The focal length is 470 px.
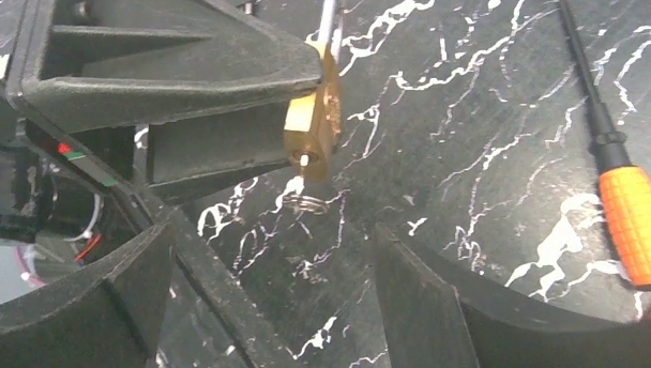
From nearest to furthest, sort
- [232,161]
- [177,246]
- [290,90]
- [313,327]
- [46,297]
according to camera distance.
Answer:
1. [46,297]
2. [290,90]
3. [232,161]
4. [313,327]
5. [177,246]

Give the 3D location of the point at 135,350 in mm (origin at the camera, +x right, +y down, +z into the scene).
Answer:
(-45, 39, 105)

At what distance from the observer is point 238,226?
1.251 ft

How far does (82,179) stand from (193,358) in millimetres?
263

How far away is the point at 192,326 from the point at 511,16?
0.338m

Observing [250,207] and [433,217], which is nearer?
[433,217]

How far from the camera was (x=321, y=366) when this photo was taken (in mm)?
332

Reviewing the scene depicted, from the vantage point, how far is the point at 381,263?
139mm

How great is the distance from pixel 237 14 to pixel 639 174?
0.234 m

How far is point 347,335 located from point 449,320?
25.6 centimetres

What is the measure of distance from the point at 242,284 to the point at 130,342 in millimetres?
274

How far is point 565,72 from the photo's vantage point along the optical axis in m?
0.304

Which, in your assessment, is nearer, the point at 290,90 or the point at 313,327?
the point at 290,90

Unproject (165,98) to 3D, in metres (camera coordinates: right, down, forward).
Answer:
(-0.045, -0.024, 0.125)

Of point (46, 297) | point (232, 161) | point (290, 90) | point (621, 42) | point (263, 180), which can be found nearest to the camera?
point (46, 297)

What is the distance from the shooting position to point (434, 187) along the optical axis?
32.4 cm

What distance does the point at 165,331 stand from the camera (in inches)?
15.48

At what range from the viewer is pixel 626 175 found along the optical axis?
0.263 meters

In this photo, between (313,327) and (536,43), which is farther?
(313,327)

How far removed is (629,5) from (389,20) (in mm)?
150

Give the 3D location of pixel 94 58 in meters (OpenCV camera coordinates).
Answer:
(-0.071, -0.039, 0.135)

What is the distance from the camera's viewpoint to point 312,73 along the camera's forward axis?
5.05 inches

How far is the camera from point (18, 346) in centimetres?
5.6
